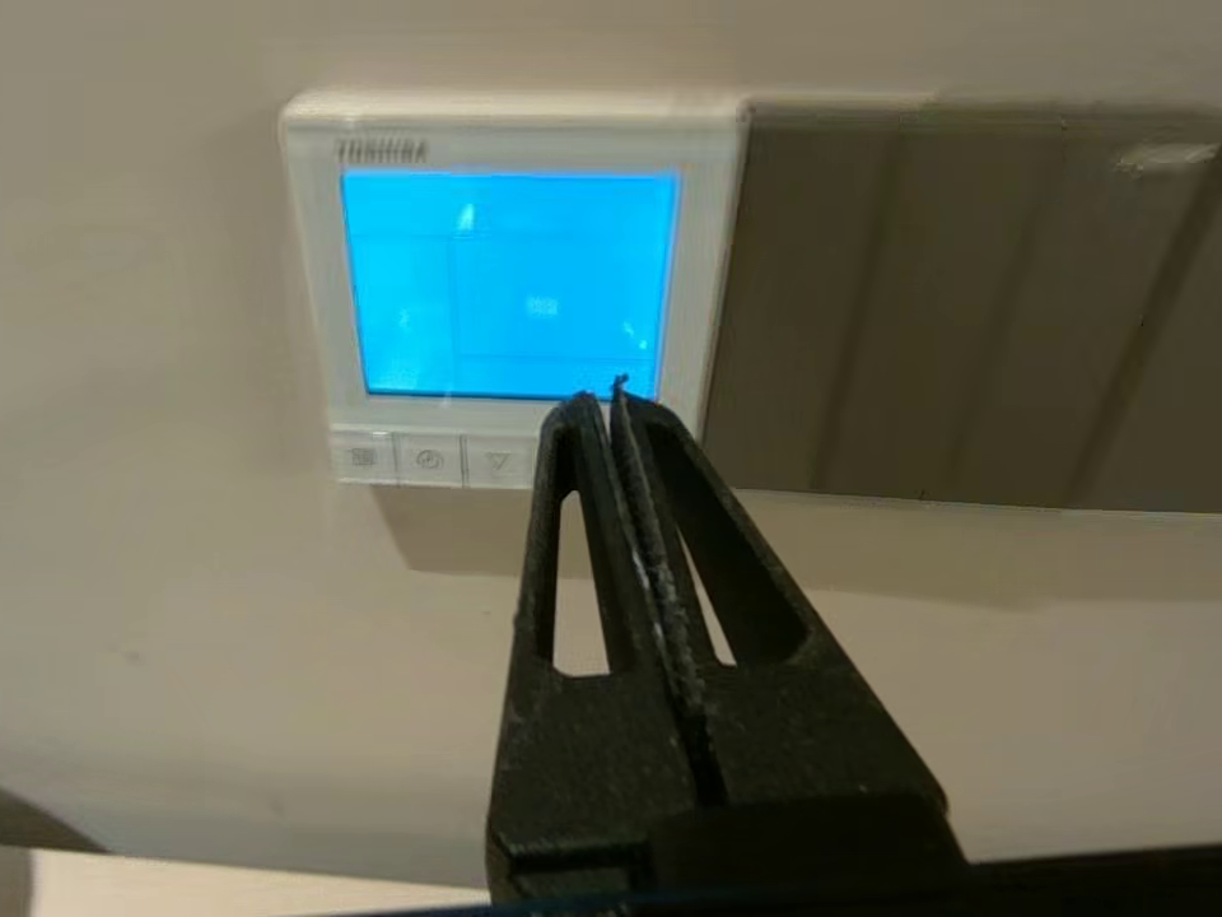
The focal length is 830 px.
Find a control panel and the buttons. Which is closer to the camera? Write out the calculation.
Control panel: at (509, 120), depth ≈ 14.5 cm
Buttons: at (428, 460), depth ≈ 18.5 cm
Compare the depths: 14.5 < 18.5
Closer: control panel
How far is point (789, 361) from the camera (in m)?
0.167
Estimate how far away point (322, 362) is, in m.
0.174
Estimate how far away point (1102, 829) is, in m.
0.269
